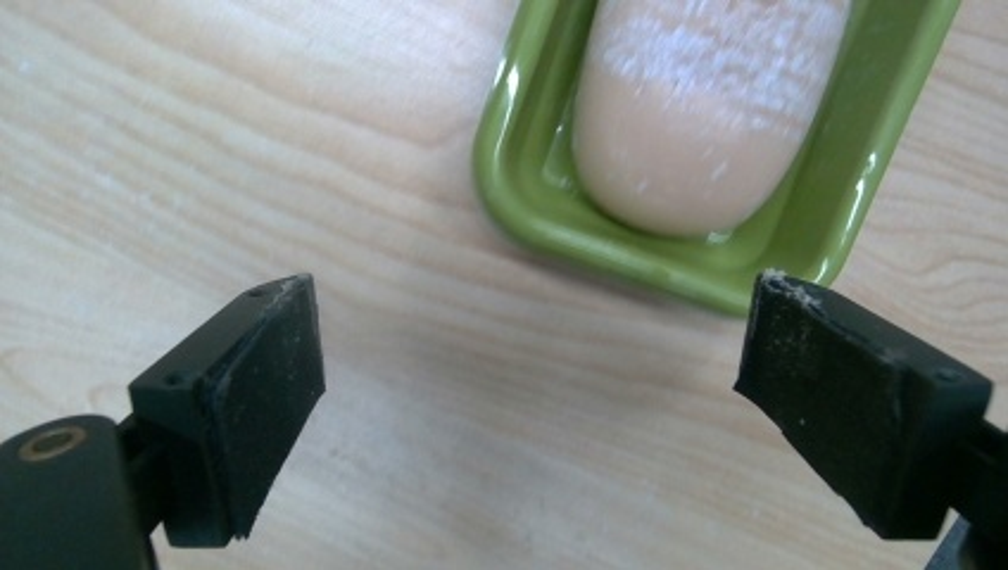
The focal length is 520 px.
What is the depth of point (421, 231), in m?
0.156
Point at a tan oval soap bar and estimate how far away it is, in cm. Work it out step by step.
Position in the image: (704, 74)
Endpoints: (574, 117), (811, 117)
Span in the image = 811 - 574 = 237 px
Actual span ≈ 5.4 cm
Distance from the camera = focal length × actual span / span in the image = 520 × 5.4 / 237 = 11.8 cm
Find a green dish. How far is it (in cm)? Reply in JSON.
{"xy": [795, 236], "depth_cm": 13.0}
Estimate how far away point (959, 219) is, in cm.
15.5
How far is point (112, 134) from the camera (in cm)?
15.4
